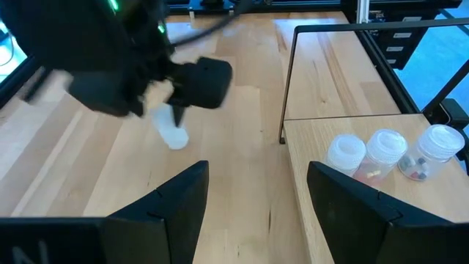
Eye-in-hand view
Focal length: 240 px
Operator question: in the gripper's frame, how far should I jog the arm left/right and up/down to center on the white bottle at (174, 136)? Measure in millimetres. Move the gripper 101 millimetres left and 64 millimetres down.
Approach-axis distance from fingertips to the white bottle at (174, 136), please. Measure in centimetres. It's 22.6 centimetres.
